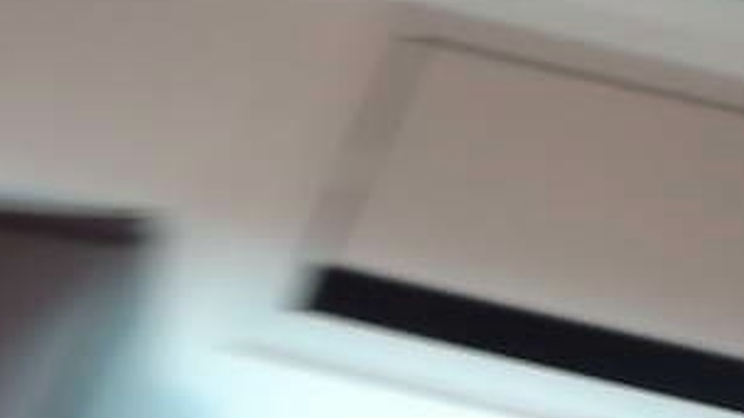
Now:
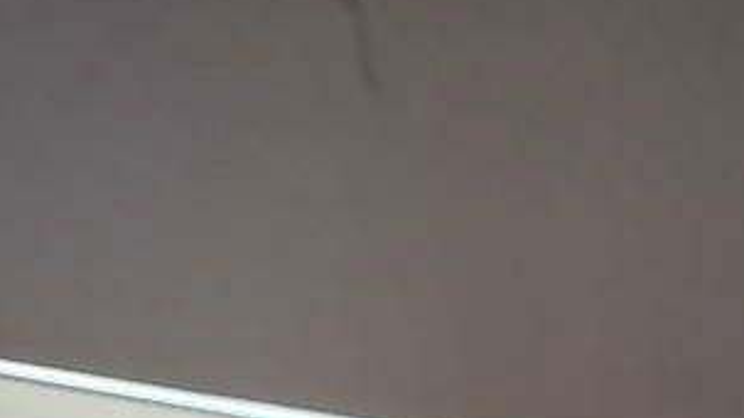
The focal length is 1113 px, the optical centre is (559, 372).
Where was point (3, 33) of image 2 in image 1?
out of view
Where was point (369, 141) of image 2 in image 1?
out of view
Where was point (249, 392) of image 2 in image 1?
out of view
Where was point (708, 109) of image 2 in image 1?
out of view
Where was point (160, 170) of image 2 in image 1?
out of view
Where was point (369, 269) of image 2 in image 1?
out of view
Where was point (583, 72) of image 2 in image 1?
out of view
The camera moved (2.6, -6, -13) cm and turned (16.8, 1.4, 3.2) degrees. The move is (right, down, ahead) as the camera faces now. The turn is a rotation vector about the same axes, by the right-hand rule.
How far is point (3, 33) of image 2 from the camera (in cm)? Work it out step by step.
Match in image 1: out of view, so can't triangulate
Depth ≈ 35.8 cm
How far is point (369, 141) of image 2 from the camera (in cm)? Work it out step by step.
Match in image 1: out of view, so can't triangulate
Depth ≈ 36.5 cm
